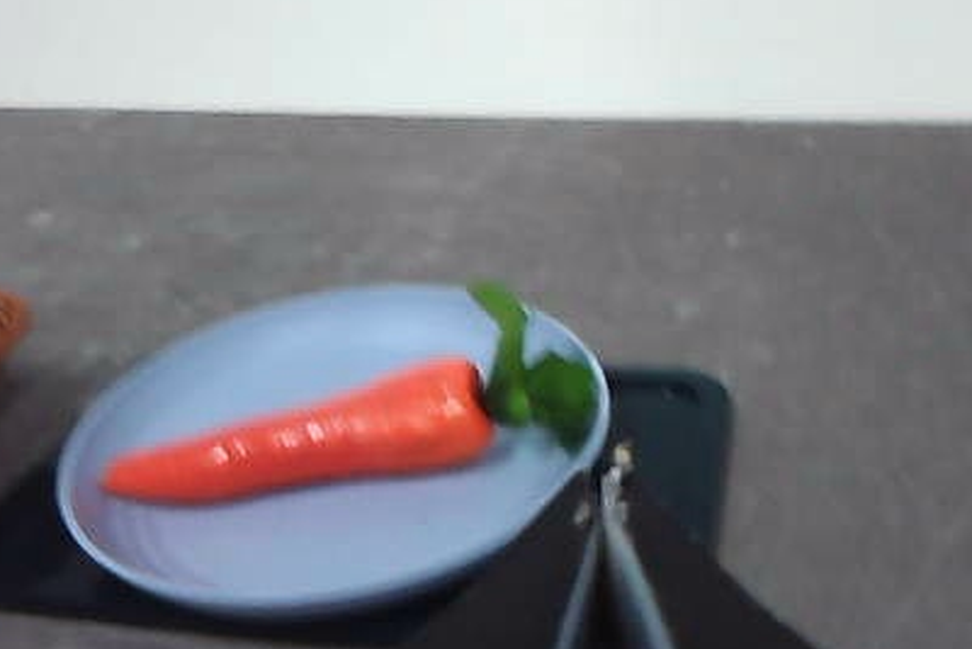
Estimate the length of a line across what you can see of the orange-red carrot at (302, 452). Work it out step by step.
True size ≈ 12.5 cm
Opposite edges: (140, 499), (478, 402)
Size in pixels = √((478 - 140)² + (499 - 402)²) = 352 px
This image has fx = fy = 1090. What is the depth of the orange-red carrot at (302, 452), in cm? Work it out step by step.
Depth = focal length · true size / size in pixels = 1090 · 12.5 / 352 = 38.7 cm
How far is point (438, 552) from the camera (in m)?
0.378
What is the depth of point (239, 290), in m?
0.580
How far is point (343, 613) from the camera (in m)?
0.363
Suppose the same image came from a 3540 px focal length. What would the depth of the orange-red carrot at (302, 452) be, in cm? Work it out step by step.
Depth = focal length · true size / size in pixels = 3540 · 12.5 / 352 = 125.7 cm
